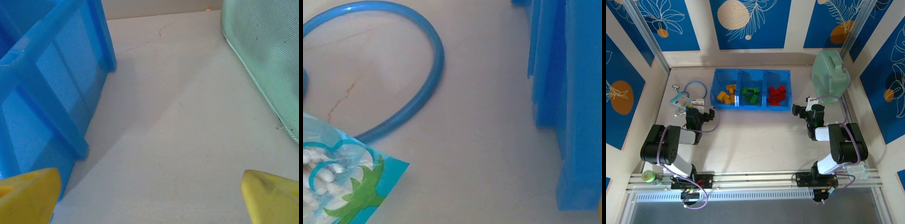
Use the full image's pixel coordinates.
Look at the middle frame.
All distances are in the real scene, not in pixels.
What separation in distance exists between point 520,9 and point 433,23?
0.266 ft

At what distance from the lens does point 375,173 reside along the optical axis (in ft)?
0.544

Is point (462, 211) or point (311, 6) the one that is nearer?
point (462, 211)

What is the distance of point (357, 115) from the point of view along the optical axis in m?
0.214

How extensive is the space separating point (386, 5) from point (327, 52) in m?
0.076

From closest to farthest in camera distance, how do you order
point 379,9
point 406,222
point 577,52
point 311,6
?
point 577,52, point 406,222, point 379,9, point 311,6

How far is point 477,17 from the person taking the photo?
271 mm

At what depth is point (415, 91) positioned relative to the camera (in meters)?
0.222

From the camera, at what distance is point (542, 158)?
0.179m

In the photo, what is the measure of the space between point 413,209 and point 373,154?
0.038 meters

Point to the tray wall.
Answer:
[579, 59]

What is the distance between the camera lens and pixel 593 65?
0.099 m

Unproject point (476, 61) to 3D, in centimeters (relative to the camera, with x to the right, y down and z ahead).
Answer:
(1.8, -4.1, 23.6)

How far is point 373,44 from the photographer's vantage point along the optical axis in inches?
10.34

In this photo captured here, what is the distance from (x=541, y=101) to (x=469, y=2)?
0.519 ft

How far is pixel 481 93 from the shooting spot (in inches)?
8.46

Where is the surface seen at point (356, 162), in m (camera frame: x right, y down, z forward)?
(-0.054, 0.028, 0.170)

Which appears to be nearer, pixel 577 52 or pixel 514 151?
pixel 577 52
